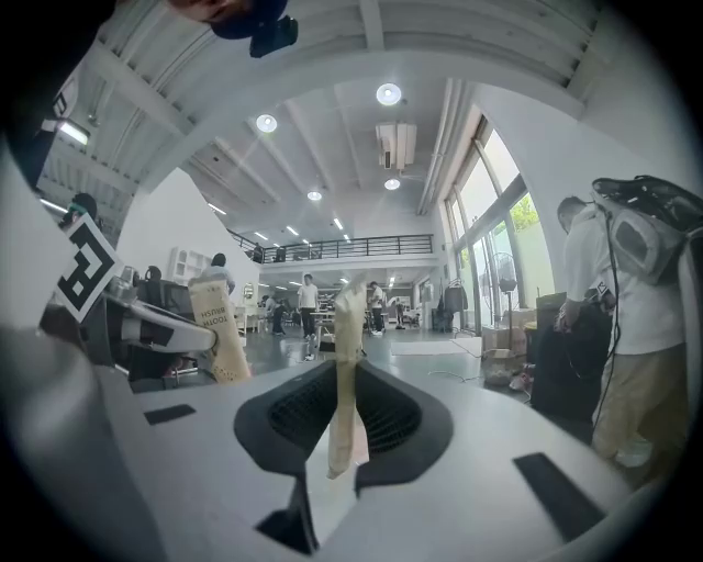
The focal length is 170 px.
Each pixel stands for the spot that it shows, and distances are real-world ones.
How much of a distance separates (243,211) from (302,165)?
4.172 metres

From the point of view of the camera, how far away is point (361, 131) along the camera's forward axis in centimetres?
382.2

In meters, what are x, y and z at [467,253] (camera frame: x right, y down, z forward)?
(3.169, -0.710, 3.924)

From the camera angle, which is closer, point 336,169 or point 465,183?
point 465,183

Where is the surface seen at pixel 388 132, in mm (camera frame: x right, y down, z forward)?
(974, -3765, 3370)

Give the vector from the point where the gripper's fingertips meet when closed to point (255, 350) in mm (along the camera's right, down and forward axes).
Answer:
(-1725, 1256, 2551)

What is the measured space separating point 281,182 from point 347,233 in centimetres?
345.3

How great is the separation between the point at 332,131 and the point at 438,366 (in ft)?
20.235

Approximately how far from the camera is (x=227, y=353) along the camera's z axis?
166mm

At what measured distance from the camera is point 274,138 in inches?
156.44

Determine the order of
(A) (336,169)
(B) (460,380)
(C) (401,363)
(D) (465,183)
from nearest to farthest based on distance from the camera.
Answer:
(B) (460,380) → (C) (401,363) → (D) (465,183) → (A) (336,169)

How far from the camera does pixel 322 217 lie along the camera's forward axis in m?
7.078

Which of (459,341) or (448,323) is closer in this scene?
(459,341)

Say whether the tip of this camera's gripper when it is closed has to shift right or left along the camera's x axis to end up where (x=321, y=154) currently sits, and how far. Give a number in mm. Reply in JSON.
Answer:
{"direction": "left", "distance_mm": 959}

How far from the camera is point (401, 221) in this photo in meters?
6.168

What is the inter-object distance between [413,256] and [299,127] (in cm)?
552.5

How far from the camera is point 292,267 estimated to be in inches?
267.27

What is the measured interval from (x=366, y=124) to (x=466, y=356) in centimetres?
586.8

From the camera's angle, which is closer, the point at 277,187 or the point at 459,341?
the point at 459,341

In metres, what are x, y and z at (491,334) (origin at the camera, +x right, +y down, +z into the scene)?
(1.960, 0.766, 1.832)

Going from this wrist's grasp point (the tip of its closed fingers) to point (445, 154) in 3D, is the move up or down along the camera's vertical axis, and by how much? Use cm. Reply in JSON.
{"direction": "up", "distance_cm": 336.8}

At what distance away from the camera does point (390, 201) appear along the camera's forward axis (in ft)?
20.793

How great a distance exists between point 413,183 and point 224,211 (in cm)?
874.5

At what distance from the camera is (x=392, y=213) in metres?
6.305

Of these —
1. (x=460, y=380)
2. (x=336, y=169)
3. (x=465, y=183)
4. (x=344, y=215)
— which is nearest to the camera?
(x=460, y=380)

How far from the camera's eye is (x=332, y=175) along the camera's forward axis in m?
5.672

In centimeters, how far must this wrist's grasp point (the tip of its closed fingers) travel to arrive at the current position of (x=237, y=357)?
15.5
